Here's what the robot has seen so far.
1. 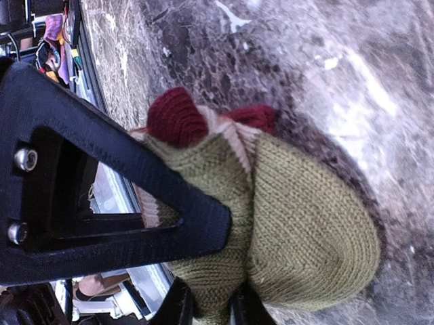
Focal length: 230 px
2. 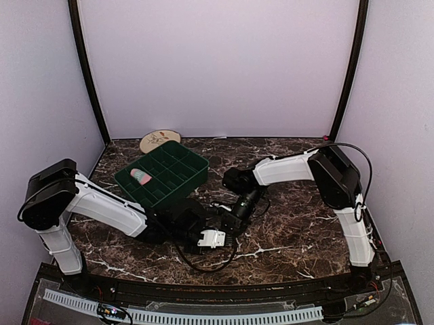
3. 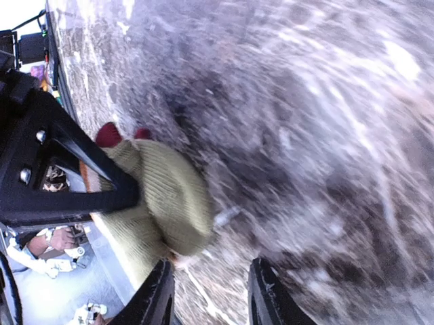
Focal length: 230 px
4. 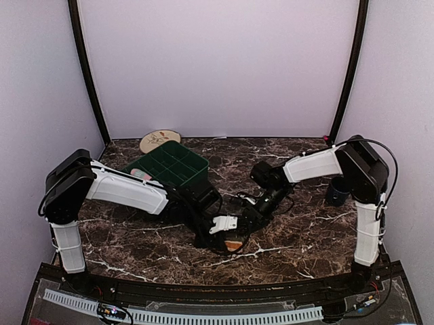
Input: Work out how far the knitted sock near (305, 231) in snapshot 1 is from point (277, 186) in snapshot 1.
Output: 1.5 cm
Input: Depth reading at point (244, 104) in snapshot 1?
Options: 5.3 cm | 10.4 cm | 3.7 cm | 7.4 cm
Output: 7.4 cm
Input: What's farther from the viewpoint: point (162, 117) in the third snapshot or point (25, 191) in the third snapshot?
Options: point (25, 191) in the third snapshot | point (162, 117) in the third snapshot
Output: point (162, 117) in the third snapshot
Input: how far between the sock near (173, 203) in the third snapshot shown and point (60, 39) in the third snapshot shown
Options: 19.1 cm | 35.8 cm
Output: 35.8 cm
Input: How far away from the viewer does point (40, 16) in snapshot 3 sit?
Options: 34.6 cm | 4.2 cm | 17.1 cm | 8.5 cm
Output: 34.6 cm
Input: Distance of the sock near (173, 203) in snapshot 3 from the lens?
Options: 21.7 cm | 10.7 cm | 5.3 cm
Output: 10.7 cm
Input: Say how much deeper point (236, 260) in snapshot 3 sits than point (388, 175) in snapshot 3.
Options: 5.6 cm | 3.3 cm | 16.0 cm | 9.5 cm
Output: 5.6 cm
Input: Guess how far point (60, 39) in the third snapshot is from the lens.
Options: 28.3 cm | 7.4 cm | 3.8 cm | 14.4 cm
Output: 28.3 cm
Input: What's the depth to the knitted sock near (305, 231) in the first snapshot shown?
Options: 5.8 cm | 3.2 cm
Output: 5.8 cm
